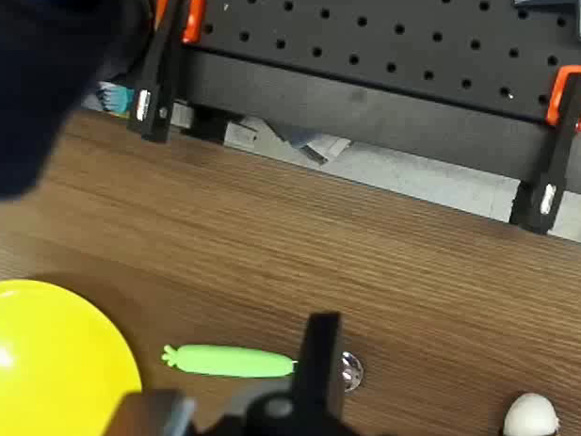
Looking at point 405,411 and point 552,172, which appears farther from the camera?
point 405,411

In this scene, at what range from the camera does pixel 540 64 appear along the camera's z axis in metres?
0.426

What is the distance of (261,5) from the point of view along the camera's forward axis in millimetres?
480

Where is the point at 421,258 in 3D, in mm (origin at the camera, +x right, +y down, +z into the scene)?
(95, 29, 497)

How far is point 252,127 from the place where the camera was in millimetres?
540

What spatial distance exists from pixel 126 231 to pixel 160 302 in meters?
0.060

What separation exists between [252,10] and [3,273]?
28.5 cm

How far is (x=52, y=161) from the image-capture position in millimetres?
571

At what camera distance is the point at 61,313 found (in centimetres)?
56.5

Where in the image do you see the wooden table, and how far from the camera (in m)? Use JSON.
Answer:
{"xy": [469, 281], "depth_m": 0.488}

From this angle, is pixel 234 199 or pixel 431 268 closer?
pixel 431 268

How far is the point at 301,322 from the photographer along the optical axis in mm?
522

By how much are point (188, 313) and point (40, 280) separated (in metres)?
0.120

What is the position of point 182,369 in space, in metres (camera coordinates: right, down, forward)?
(-0.080, 0.116, 0.542)

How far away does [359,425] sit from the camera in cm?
51.5

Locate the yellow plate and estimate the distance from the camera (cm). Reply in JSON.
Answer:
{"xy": [26, 399], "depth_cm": 57.8}

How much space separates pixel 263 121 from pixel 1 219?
0.218 m

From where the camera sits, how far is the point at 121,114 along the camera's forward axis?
0.550 metres

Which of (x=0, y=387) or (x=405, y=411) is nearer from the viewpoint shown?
(x=405, y=411)
